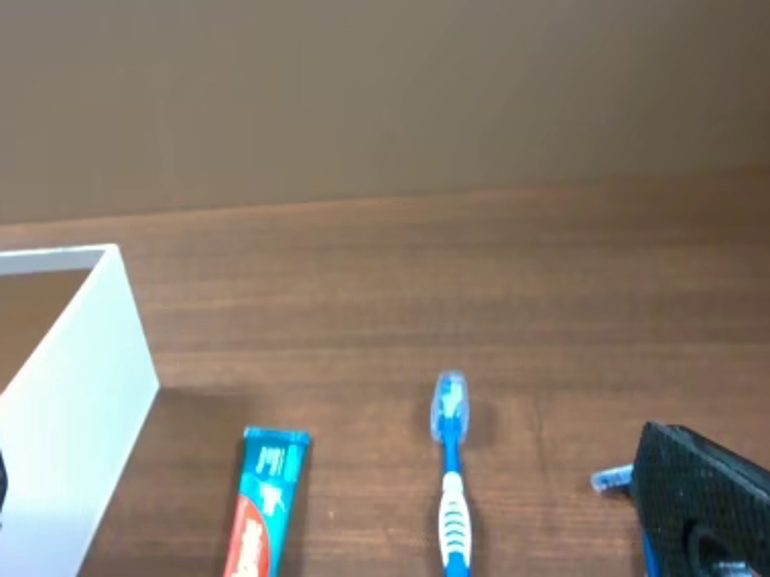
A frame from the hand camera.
Operator: Looking from the camera, on which side of the blue toothbrush seen at (452, 385) would you find the toothpaste tube seen at (275, 445), left or right?
Robot: Left
Operator: Someone behind the camera has a finger on the blue toothbrush seen at (452, 385). Should I tell them to slide it right or left to reach the toothpaste tube seen at (275, 445)?
Robot: Left
